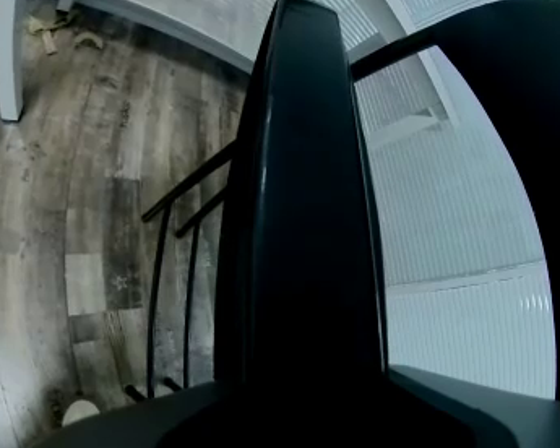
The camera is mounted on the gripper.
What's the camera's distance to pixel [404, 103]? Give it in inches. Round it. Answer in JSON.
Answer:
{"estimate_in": 37}
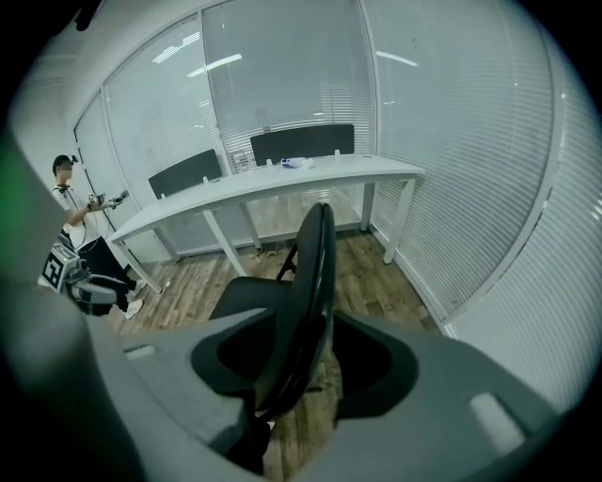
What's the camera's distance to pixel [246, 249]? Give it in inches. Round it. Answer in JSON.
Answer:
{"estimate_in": 58}
